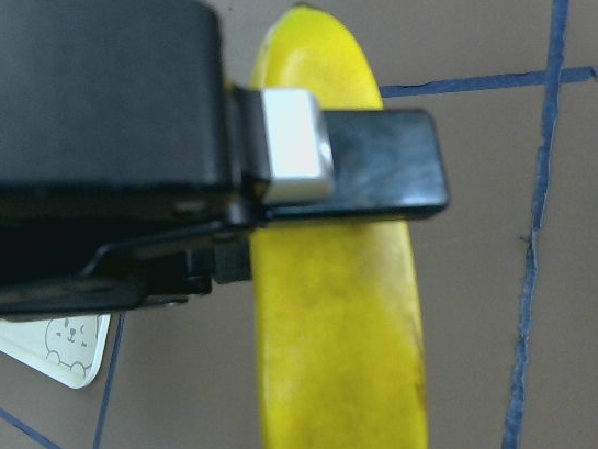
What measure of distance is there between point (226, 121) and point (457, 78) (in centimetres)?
33.7

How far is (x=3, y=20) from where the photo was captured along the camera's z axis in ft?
0.22

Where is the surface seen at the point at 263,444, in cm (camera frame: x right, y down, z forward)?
(-0.7, 4.6, 10.8)

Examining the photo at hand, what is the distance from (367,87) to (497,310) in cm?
25.4

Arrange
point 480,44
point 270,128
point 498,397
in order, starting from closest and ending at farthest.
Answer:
point 270,128 < point 498,397 < point 480,44

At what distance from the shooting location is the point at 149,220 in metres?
0.09

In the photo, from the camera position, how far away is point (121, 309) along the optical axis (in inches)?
5.33

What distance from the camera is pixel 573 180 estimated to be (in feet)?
1.05

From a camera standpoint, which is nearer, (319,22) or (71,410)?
(319,22)

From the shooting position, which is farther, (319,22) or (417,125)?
(319,22)

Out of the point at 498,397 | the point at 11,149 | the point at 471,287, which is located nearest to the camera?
the point at 11,149

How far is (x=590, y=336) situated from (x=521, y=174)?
108 mm

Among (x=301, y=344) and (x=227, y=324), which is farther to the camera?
(x=227, y=324)

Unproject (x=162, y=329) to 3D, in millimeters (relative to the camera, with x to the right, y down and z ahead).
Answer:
(-136, 106, 508)

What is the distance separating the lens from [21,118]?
66 millimetres

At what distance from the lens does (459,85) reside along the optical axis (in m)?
0.38

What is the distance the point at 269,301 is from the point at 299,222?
0.077ft

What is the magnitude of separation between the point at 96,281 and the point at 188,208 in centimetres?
3.1

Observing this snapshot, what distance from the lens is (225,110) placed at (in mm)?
79

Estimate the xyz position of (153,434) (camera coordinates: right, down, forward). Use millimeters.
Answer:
(-141, 202, 490)

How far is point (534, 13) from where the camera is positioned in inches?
13.84

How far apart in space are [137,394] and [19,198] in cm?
49.6

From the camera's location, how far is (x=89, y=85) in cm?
7.0
